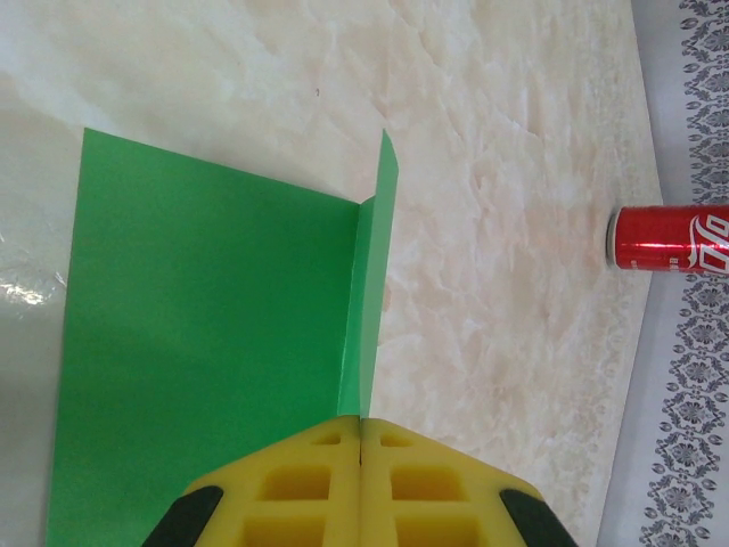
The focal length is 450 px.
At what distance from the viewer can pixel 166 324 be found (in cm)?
12.2

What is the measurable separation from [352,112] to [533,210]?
0.185 meters

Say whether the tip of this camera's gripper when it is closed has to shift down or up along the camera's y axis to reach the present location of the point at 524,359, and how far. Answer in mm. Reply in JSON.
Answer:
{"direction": "down", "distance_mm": 25}

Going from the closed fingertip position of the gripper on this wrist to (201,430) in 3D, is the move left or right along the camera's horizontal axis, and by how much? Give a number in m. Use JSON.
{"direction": "left", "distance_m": 0.047}

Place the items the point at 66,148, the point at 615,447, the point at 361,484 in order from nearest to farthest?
the point at 361,484 → the point at 66,148 → the point at 615,447

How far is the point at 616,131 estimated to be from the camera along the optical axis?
17.72 inches

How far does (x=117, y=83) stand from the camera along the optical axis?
108 millimetres

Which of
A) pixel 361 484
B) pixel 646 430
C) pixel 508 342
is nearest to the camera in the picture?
pixel 361 484

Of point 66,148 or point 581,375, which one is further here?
point 581,375

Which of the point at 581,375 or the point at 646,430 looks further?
the point at 646,430

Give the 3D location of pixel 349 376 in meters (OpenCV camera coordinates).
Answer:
(-0.003, 0.037, 0.168)

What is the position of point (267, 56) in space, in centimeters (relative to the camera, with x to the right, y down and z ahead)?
(-2.8, -6.9, 13.8)

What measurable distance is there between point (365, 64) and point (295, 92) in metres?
0.039

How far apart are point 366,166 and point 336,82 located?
0.033m

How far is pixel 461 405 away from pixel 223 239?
17.9cm

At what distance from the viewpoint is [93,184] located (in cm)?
10.6

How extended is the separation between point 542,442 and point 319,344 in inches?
11.36

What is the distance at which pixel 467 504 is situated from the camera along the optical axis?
6.1cm

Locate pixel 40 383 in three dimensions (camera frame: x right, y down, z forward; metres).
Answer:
(-0.073, 0.024, 0.102)

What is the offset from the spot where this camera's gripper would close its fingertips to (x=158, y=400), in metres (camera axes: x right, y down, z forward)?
(-0.055, -0.001, 0.028)

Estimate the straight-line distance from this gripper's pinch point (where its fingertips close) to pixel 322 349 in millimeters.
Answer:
72

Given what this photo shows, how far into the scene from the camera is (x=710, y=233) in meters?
0.397

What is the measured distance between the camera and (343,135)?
166 mm

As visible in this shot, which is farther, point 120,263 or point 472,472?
point 120,263

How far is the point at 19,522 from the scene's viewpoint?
0.333 ft

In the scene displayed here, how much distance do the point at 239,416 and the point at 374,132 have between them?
0.382 feet

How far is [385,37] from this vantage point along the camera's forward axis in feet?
0.583
